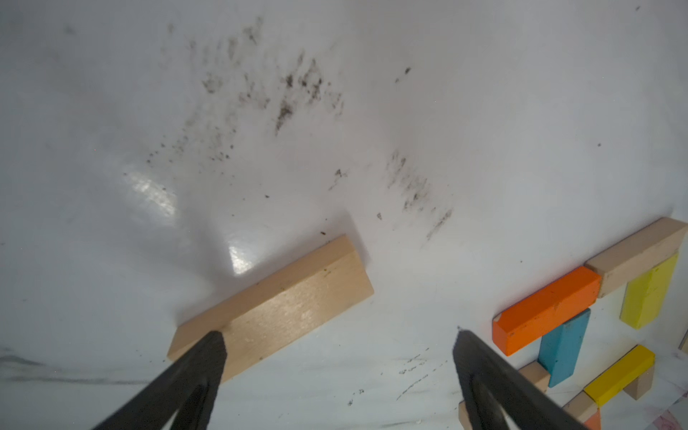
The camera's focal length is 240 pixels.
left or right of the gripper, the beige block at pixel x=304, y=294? left
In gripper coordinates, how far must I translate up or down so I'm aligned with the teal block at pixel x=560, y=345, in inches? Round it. 4 down
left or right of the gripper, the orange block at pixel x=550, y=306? right
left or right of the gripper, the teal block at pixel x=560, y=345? right
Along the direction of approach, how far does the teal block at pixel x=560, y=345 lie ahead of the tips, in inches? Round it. 3
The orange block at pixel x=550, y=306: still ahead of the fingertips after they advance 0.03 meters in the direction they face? yes
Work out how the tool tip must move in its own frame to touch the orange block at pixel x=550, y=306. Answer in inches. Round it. 6 to the right, then 2 down, then 3 forward
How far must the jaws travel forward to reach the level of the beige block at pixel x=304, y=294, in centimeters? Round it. 2
